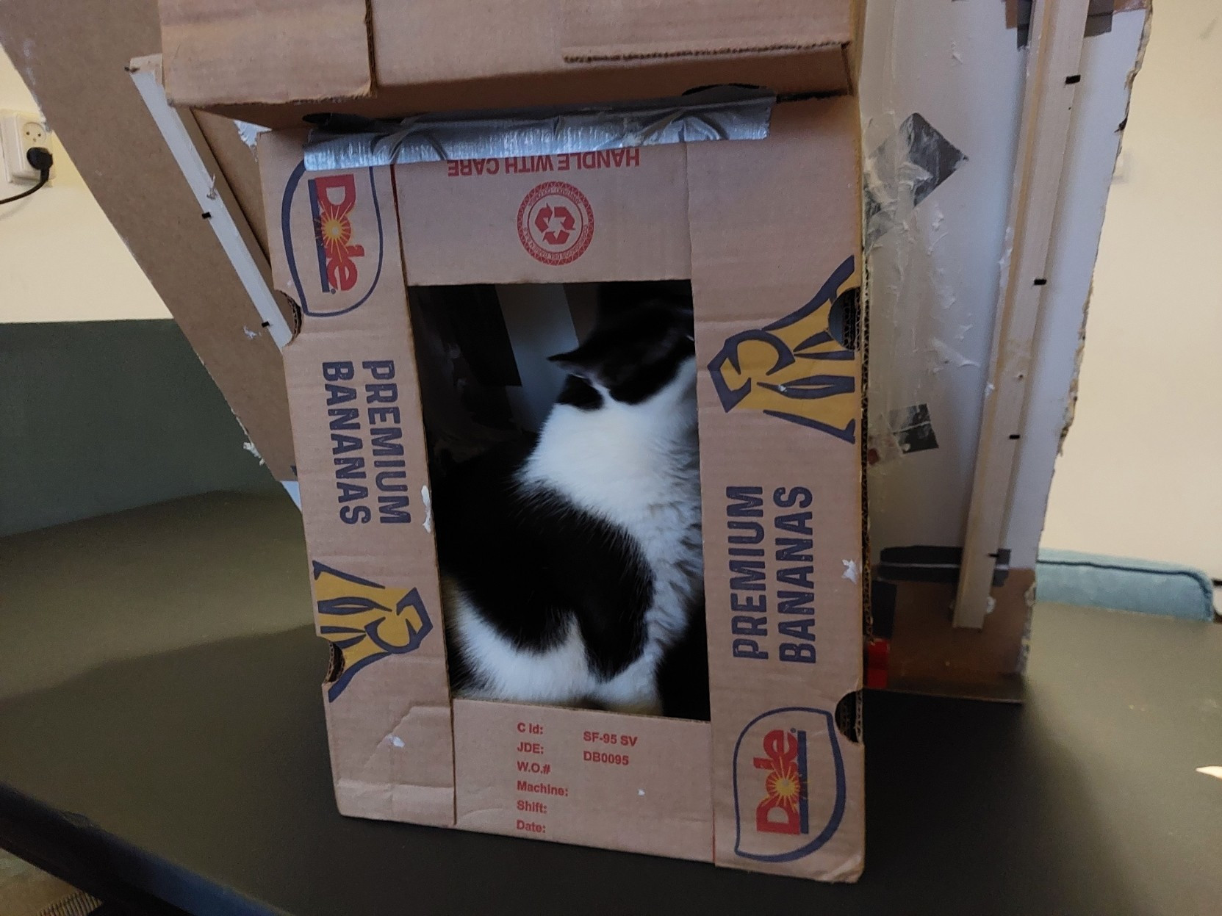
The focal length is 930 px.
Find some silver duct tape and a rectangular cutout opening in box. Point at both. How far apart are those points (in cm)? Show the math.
Silver duct tape: at (540, 131), depth ≈ 55.0 cm
Rectangular cutout opening in box: at (567, 493), depth ≈ 70.0 cm
Gap across the image ≈ 21.9 cm
Depth gap = 70.0 - 55.0 = 15.0 cm
Distance = √(gap across the image² + depth gap²) = √(21.9² + 15.0²) = 26.5 cm
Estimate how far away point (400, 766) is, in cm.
65.9
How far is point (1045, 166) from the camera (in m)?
0.644
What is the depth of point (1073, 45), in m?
0.614
